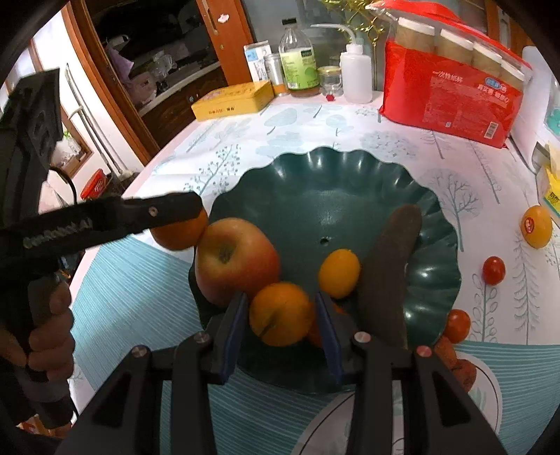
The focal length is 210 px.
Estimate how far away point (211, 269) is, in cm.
13.7
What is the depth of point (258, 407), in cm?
13.1
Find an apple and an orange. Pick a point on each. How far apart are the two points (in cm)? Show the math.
Apple: at (236, 256), depth ≈ 13.7 cm
Orange: at (280, 312), depth ≈ 11.3 cm
Difference in the image plane ≈ 4.1 cm
Depth difference = 13.7 - 11.3 = 2.4 cm
Straight-line distance = sqrt(difference in the image plane^2 + depth difference^2) = sqrt(4.1^2 + 2.4^2) = 4.8 cm
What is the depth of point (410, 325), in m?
0.13
